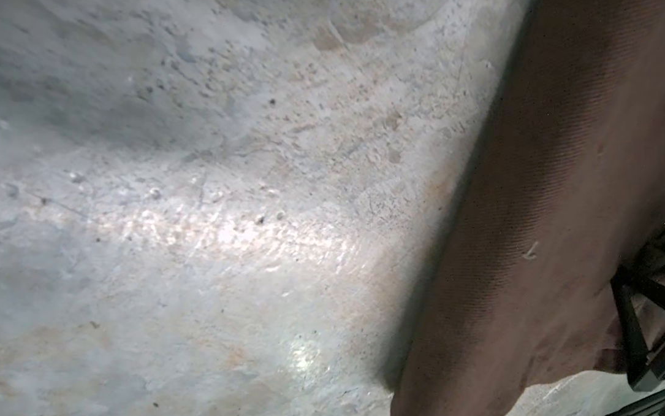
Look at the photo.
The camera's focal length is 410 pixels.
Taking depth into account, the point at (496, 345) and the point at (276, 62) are 142 millimeters apart.
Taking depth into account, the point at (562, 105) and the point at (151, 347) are 160 millimeters apart.
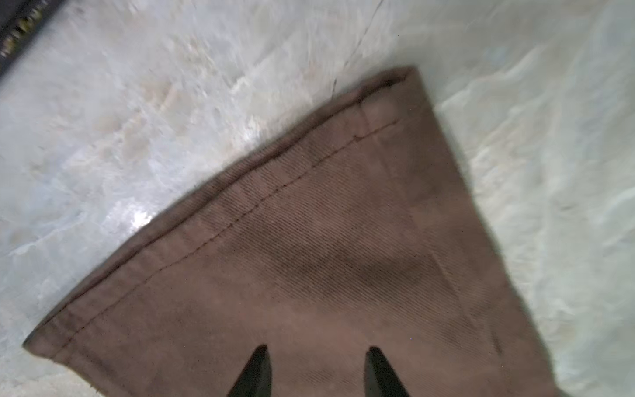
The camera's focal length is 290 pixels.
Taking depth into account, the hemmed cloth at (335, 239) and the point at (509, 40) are 102 millimeters apart.
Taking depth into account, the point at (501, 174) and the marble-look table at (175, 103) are 140 millimeters apart.
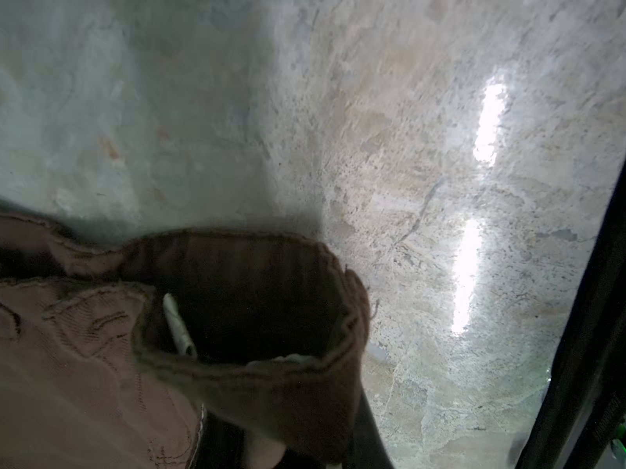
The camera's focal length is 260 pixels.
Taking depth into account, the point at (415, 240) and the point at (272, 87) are 83 millimeters apart.
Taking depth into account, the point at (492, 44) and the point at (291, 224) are 97 millimeters apart.
